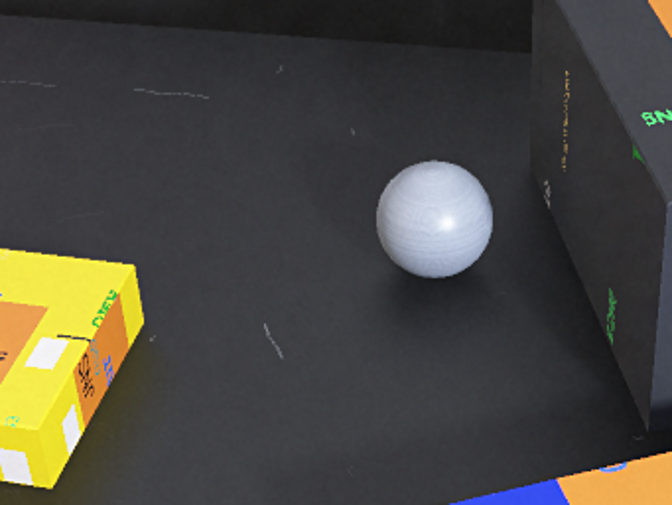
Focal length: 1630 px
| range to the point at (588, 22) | 56.7 centimeters |
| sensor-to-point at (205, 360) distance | 57.9 centimeters |
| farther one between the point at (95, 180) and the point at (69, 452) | the point at (95, 180) |
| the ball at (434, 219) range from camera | 58.1 centimeters |
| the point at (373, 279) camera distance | 61.1 centimeters |
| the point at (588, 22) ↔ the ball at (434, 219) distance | 8.7 centimeters |
